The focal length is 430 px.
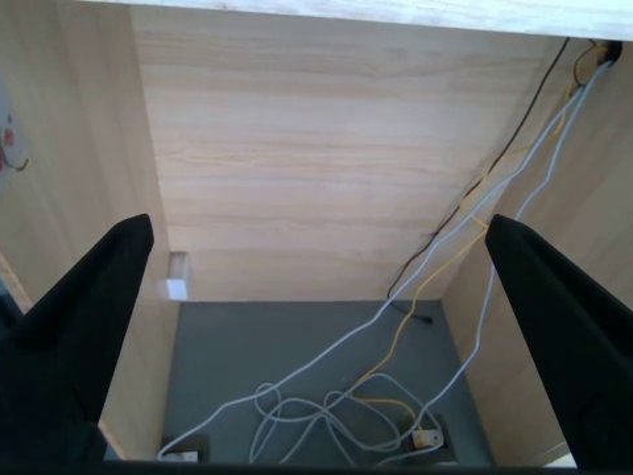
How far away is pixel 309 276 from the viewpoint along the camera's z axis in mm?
1079

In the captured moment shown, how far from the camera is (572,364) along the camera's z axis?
0.096m

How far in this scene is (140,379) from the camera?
675mm

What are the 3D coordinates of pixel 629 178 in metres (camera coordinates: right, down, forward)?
(0.466, -0.087, 0.693)

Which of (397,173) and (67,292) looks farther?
(397,173)

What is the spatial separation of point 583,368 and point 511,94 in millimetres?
794

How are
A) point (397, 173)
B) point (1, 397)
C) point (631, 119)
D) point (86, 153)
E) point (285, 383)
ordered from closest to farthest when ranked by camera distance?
point (1, 397)
point (86, 153)
point (631, 119)
point (397, 173)
point (285, 383)

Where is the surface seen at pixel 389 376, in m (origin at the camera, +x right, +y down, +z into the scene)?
(0.172, 0.331, 1.053)

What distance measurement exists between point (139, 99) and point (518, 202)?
730 mm

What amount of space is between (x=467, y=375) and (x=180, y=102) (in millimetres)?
886

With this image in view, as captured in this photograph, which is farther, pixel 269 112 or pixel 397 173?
pixel 397 173

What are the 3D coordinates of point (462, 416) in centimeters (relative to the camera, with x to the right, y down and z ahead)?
(33.3, 41.2, 103.2)

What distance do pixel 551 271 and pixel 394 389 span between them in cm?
99.7

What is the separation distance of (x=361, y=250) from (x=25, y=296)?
789 millimetres

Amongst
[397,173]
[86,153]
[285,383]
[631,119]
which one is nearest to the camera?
[86,153]

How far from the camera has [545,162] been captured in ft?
2.767

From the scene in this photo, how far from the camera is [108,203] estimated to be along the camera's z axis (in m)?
0.495

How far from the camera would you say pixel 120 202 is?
547 millimetres

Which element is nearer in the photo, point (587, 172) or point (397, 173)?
point (587, 172)

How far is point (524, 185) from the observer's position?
894mm

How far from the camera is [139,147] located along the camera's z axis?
2.142 ft

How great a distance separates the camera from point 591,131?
75.7 centimetres

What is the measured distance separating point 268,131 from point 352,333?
56.8cm
